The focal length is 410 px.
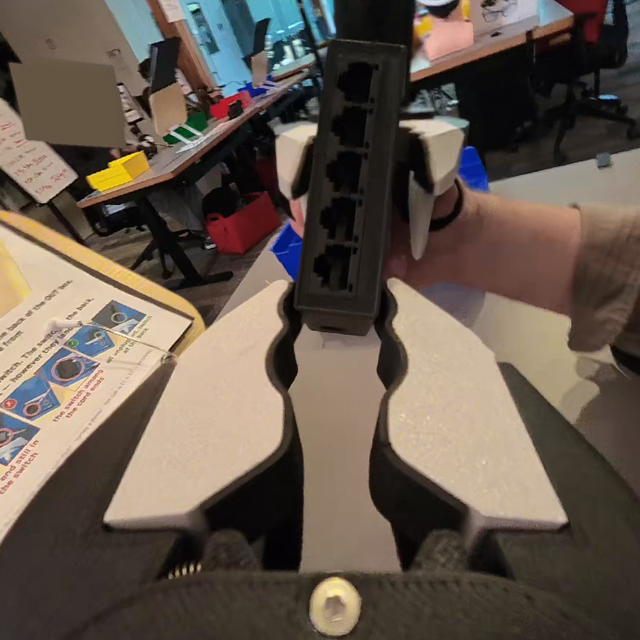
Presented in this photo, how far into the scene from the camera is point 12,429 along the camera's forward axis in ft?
0.892

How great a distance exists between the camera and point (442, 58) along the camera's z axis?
1.561m

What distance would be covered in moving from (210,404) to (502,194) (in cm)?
72.2

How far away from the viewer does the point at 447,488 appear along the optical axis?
65 millimetres

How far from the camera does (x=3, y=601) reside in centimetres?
5.5

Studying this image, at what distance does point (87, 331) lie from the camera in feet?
1.083

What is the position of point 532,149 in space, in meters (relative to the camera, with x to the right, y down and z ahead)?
(1.288, -1.032, 2.443)

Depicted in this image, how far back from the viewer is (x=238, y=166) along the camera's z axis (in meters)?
3.327

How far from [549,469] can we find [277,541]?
326 millimetres

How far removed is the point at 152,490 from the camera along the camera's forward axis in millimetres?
67

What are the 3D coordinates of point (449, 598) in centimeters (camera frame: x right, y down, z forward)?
(1.6, 3.3, 4.9)

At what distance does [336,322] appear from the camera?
120 millimetres

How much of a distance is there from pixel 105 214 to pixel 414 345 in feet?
10.572

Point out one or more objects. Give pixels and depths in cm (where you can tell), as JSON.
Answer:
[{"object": "instruction sheet", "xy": [5, 360], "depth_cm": 29.6}, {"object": "black switch", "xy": [349, 190], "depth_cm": 12.0}, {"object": "blue bin", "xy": [470, 164]}]

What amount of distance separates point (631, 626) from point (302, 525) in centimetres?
35.5
